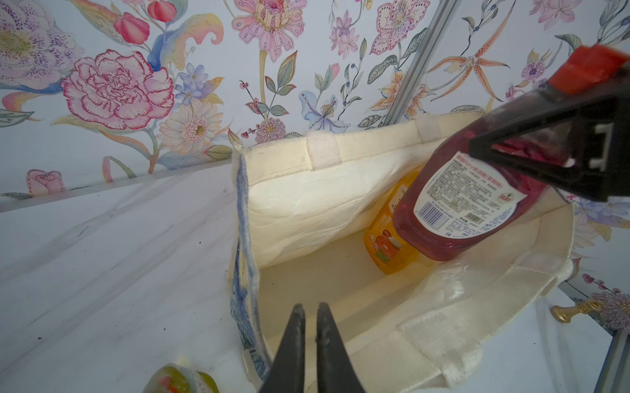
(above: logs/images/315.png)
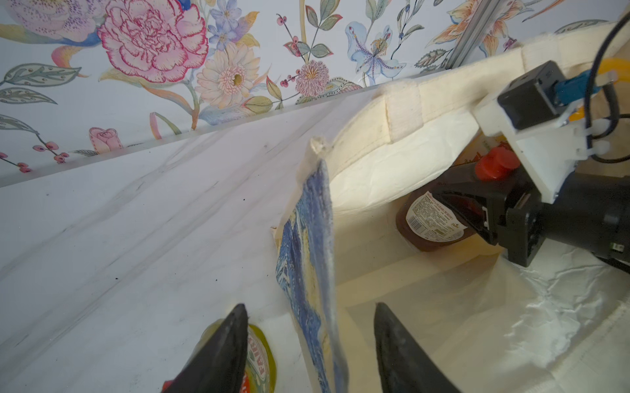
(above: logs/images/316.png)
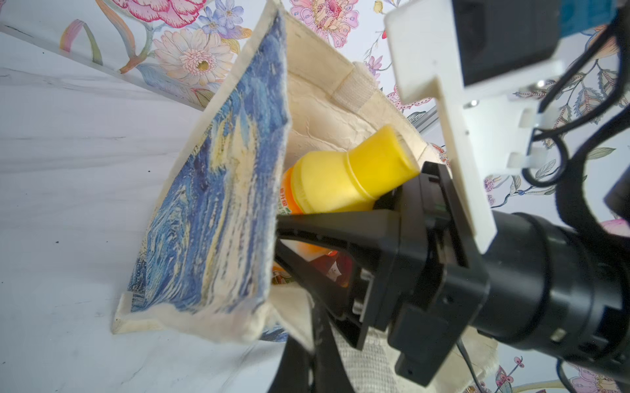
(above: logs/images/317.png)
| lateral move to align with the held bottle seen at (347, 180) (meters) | 0.02 right |
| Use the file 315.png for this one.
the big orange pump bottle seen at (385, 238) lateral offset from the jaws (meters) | 0.13 right |
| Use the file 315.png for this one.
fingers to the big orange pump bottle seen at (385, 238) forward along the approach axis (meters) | 0.26 |
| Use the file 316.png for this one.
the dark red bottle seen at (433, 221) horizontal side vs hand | right |
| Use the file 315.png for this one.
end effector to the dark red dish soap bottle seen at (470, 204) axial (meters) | 0.11 |
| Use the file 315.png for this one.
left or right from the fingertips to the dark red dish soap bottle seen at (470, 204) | right |
